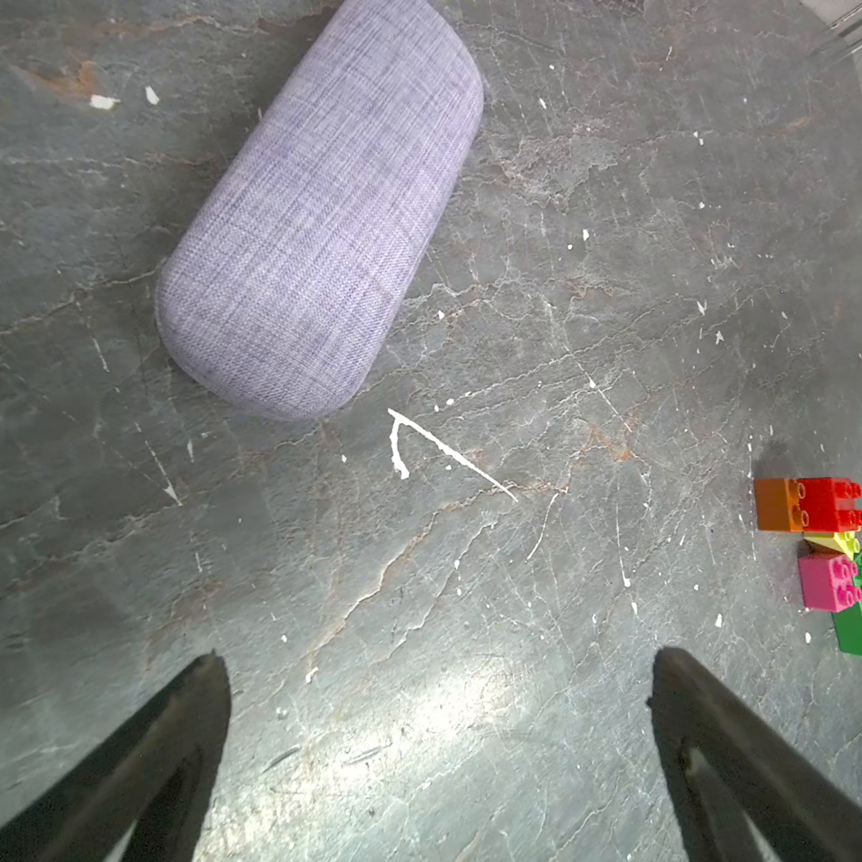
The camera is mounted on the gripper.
In this image, the depth of the lego at pixel (827, 572) is roughly 325mm.
A gripper closing on the lego at pixel (827, 572) needs an opening of about 36mm.
